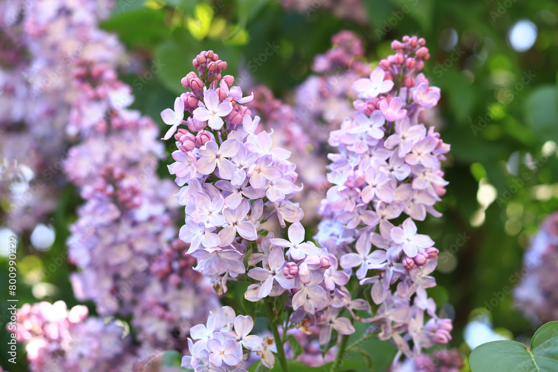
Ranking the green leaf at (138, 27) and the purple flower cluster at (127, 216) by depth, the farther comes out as the green leaf.
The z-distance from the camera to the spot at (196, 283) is 389 millimeters.
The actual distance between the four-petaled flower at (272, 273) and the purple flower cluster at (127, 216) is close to 149 millimeters.
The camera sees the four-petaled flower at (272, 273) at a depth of 288 millimeters.
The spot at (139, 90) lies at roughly 504 millimeters from the camera.
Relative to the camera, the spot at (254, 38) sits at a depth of 588 millimeters.
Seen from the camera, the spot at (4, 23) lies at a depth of 537 millimeters.
